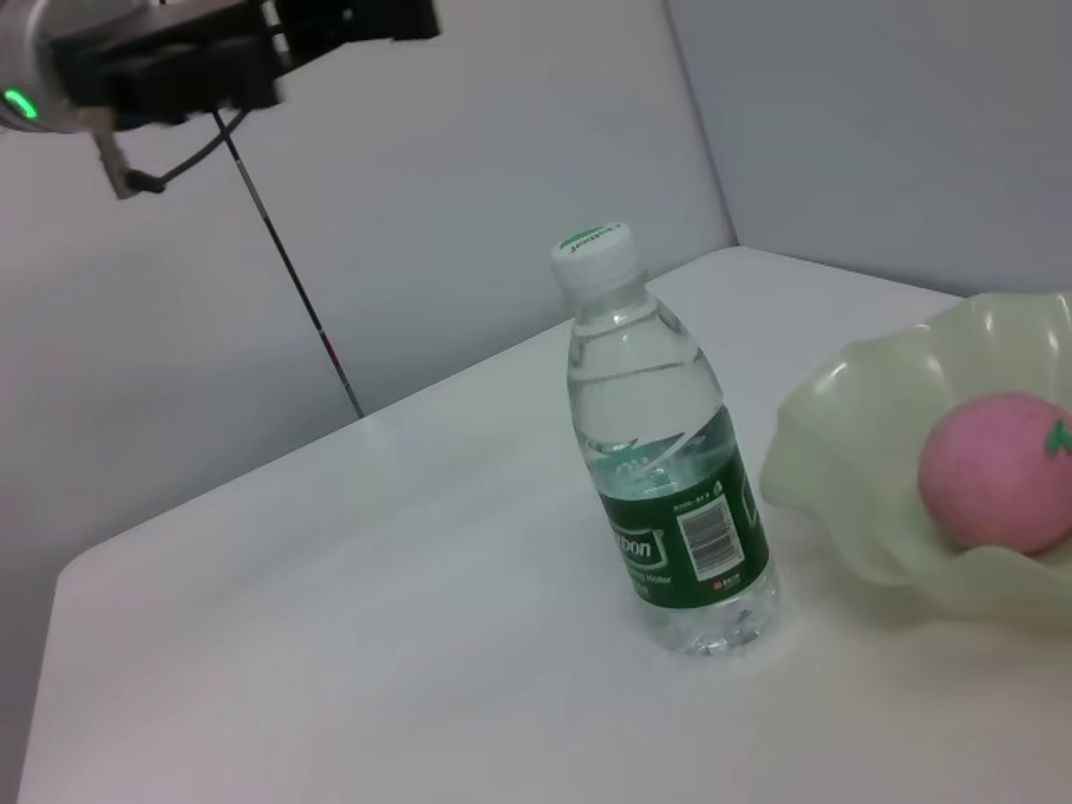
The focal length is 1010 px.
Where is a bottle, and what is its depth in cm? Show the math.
Pixel: (654, 426)
Endpoints: (583, 231), (732, 646)
Size in the image = √((732 - 583)² + (646 - 231)²) = 441 px
Physical size ≈ 17.7 cm
Depth = focal length · physical size / size in the image = 1010 · 17.7 / 441 = 40.5 cm
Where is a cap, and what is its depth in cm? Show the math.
Pixel: (597, 260)
Endpoints: (556, 275), (635, 249)
Size in the image = √((635 - 556)² + (275 - 249)²) = 83 px
Physical size ≈ 3.0 cm
Depth = focal length · physical size / size in the image = 1010 · 3.0 / 83 = 36.5 cm
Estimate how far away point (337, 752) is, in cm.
44.8
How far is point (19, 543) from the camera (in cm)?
77.3
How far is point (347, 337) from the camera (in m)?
0.821
